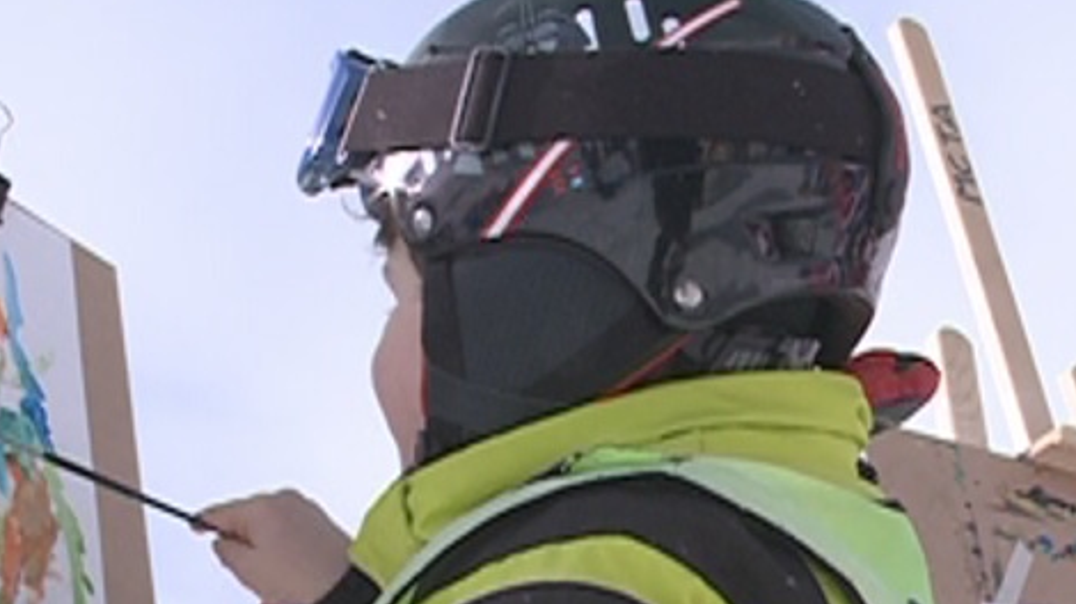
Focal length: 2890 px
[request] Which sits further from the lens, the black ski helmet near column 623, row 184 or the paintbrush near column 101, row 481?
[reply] The paintbrush is the more distant one.
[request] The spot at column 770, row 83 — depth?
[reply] Around 1.20 m.
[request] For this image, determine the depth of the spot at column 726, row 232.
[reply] The camera is 1.19 m from the spot at column 726, row 232.
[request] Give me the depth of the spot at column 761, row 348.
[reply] I'd say 1.20 m.
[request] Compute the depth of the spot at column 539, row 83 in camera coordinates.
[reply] It's 1.21 m away.
